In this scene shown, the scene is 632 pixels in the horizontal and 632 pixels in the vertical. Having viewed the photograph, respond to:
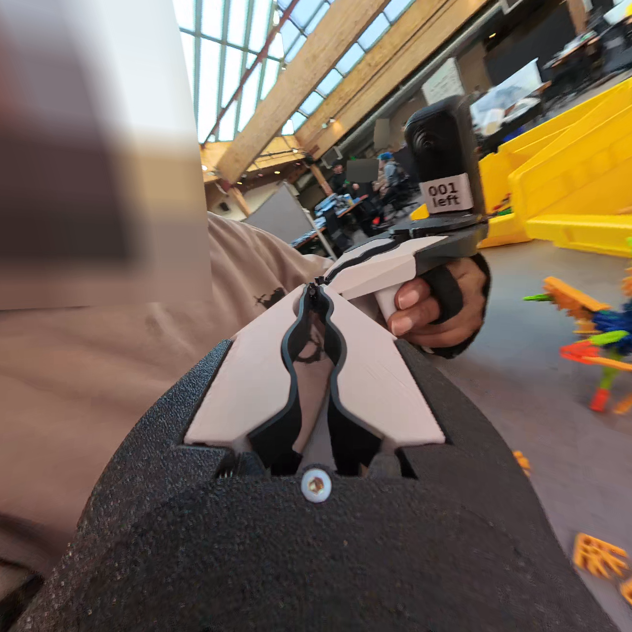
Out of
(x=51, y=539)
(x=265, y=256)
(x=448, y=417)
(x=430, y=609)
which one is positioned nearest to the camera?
(x=430, y=609)

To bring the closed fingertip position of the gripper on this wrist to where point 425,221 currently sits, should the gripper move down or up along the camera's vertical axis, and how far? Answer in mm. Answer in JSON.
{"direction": "up", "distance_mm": 68}

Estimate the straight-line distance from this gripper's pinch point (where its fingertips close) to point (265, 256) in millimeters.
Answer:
298

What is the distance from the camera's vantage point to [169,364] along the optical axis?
0.865 feet

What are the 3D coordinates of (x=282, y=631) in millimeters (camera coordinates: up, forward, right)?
(-43, 36, -5)

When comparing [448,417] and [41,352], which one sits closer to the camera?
[448,417]

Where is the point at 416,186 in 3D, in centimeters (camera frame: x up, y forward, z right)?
(195.4, 400.9, 152.6)

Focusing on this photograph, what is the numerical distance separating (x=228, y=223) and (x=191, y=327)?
193 mm

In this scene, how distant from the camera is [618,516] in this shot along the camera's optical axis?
0.127 meters

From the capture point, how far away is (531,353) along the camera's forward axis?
0.229 metres

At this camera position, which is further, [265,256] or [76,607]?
[265,256]

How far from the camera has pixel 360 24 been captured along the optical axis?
12.631 ft

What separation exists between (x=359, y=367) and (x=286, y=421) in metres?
0.029

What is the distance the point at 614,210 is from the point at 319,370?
0.409 m

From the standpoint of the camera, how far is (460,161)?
0.653 ft

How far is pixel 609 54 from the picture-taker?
2637 millimetres

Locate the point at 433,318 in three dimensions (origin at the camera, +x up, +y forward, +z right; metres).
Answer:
(-0.001, 0.181, 0.080)

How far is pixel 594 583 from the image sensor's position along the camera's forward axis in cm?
11.5

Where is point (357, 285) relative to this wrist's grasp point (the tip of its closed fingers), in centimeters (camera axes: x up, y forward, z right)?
(0.4, 0.4, 2.5)

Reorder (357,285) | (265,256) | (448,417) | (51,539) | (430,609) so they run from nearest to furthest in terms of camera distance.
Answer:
1. (430,609)
2. (448,417)
3. (357,285)
4. (51,539)
5. (265,256)

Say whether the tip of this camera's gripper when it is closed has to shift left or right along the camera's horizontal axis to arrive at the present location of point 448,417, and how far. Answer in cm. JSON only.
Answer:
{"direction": "right", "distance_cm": 3.5}

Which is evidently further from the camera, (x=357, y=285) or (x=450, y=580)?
(x=357, y=285)

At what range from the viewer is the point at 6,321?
21.2 cm

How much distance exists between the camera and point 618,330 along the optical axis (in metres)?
0.157

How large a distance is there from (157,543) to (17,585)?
281mm

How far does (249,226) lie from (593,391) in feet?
1.431

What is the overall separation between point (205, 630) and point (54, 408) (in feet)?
0.830
